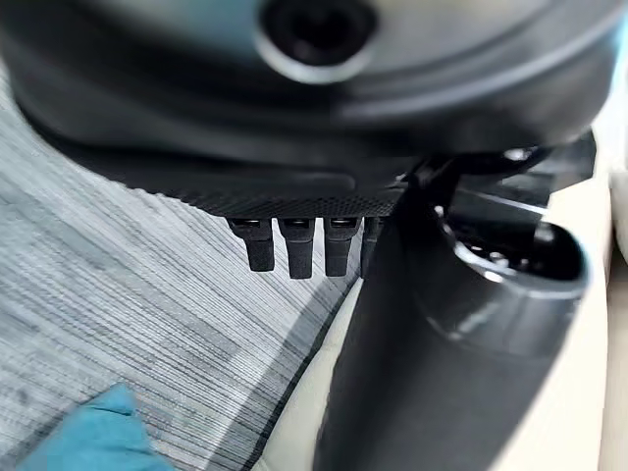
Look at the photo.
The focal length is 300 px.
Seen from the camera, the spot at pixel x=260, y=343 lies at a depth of 58.9 centimetres.
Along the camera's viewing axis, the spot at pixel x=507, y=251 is 6.8 centimetres out.
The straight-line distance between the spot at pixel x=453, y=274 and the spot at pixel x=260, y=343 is 58.1 centimetres.
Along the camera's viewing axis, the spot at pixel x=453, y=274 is 6.2 centimetres out.
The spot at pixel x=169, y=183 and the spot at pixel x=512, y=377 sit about 8.9 centimetres from each other.
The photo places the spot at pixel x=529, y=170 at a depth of 6.2 centimetres.
